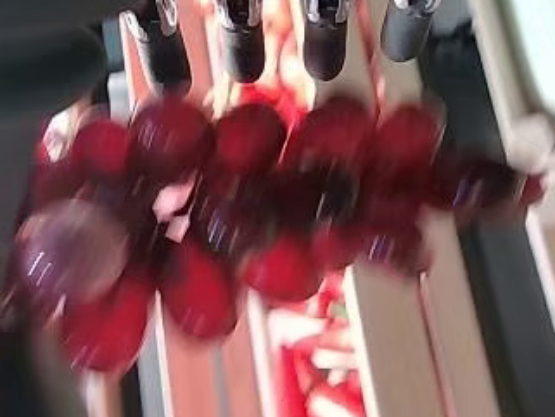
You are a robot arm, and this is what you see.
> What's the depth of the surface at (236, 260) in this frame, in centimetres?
11.0
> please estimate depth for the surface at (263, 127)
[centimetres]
12.1
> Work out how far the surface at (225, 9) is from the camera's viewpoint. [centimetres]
14.8
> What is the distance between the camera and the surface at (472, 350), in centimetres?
40.6
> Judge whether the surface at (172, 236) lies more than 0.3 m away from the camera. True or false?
false
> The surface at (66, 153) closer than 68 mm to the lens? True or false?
false
